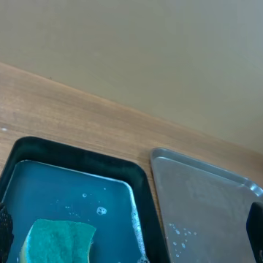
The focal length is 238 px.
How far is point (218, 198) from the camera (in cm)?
46.4
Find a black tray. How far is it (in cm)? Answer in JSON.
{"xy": [82, 155], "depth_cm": 34.1}
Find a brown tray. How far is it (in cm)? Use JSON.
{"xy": [209, 204], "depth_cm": 43.2}
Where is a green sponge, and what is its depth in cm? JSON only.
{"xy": [60, 239], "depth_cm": 22.9}
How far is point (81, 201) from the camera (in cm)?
31.5
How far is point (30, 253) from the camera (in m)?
0.208
